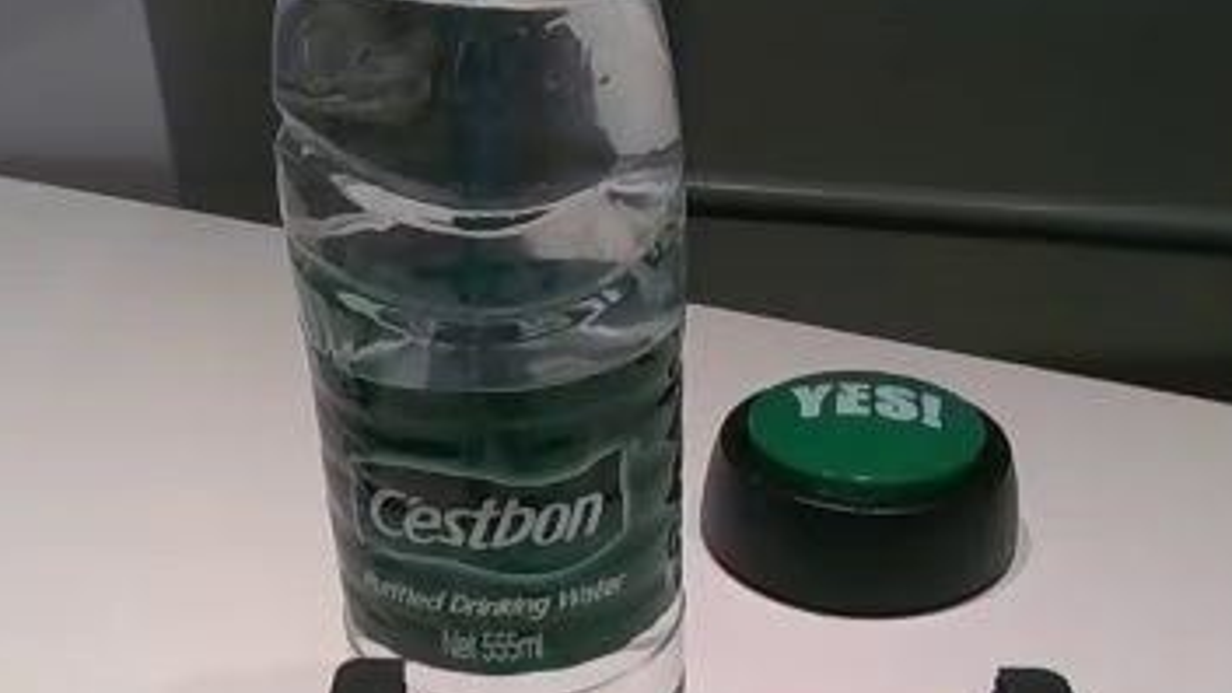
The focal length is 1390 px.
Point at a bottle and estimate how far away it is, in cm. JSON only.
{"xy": [498, 344], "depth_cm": 20.2}
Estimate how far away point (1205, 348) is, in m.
0.917
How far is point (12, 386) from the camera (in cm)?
49.7
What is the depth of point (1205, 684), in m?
0.332
